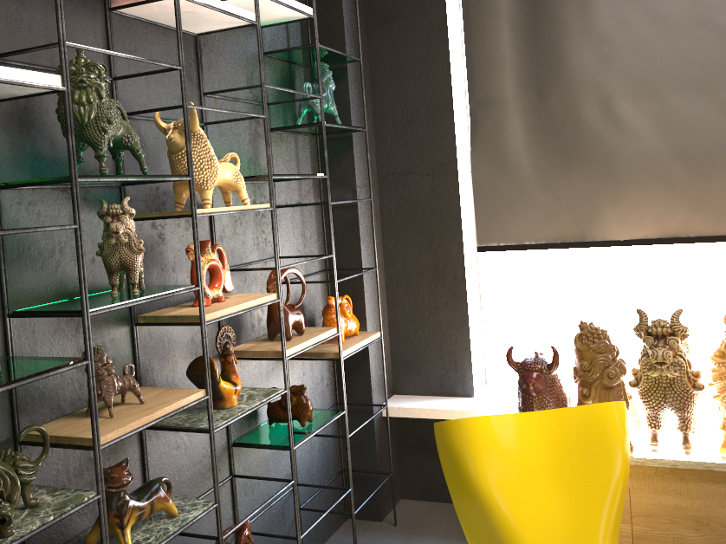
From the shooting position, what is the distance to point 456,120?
3868 mm

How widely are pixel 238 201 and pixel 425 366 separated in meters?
1.50

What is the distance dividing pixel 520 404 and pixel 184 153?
1.73 metres

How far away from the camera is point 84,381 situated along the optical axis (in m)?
2.26

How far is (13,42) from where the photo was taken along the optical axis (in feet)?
6.62

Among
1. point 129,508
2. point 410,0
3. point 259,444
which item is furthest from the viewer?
point 410,0

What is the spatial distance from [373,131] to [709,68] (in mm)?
1609

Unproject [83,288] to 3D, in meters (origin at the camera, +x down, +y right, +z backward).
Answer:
(0.04, -0.69, -1.88)

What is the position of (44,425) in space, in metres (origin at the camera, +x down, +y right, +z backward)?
(0.42, -0.86, -2.09)

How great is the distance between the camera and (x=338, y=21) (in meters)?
3.68

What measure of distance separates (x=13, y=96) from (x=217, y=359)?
52.4 inches

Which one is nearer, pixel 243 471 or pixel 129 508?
pixel 129 508

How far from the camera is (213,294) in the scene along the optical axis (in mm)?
2614

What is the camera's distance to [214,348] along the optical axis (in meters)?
2.89

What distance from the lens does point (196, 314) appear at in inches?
95.1

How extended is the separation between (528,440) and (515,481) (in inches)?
5.6

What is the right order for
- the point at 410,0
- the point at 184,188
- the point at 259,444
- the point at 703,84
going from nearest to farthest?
the point at 184,188 < the point at 259,444 < the point at 703,84 < the point at 410,0

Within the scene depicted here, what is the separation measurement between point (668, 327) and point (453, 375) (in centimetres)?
128

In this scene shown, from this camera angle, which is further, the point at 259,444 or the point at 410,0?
the point at 410,0

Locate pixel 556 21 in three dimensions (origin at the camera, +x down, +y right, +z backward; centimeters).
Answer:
(-118, 91, -357)

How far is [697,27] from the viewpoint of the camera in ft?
11.1

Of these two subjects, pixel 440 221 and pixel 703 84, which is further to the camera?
pixel 440 221

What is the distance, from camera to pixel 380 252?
403cm
